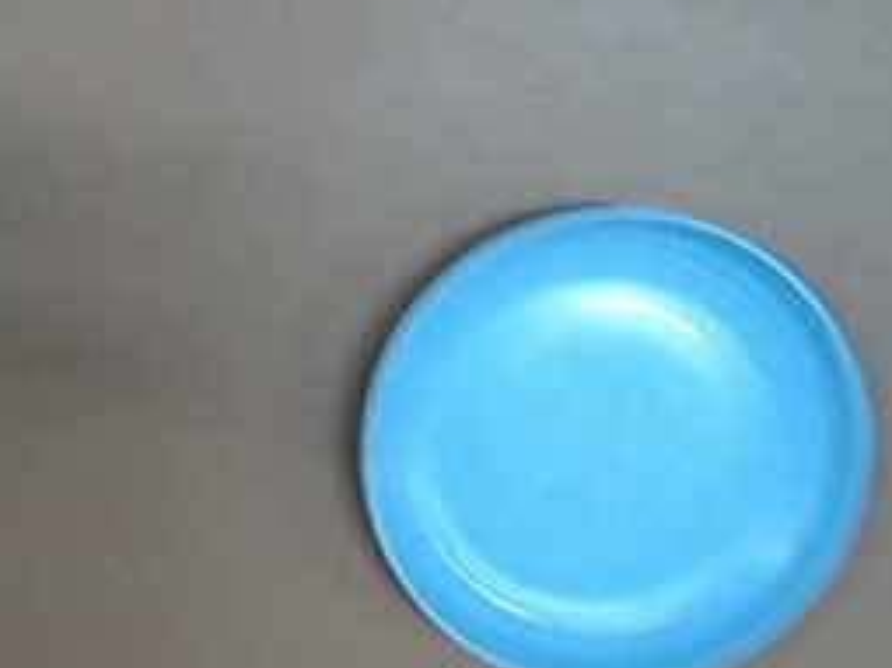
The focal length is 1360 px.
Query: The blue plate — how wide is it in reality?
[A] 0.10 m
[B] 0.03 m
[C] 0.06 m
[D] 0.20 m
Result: [D]
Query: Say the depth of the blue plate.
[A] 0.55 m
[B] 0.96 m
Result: [A]
